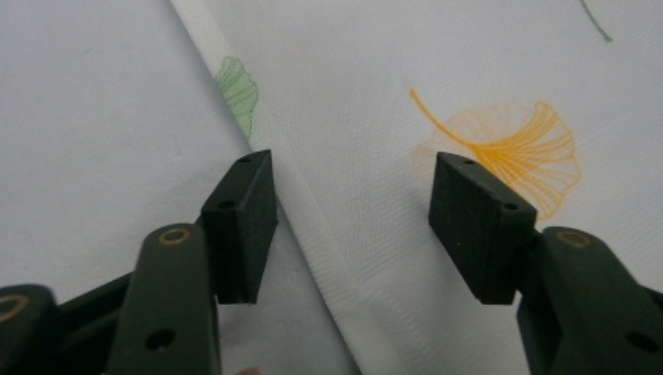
Which is farther out, the spot at pixel [36, 267] or the spot at pixel [599, 49]?
the spot at pixel [599, 49]

How long would a straight line from the spot at pixel [302, 46] to the spot at pixel [36, 267] be?
0.111 m

How far does the camera sit from the spot at pixel [293, 67]?
0.123 m

Say the depth of the spot at pixel [507, 175].
0.114 m

I need the actual distance from the spot at pixel [507, 175] to the spot at pixel [599, 49], not the on-screen one.
0.067 m

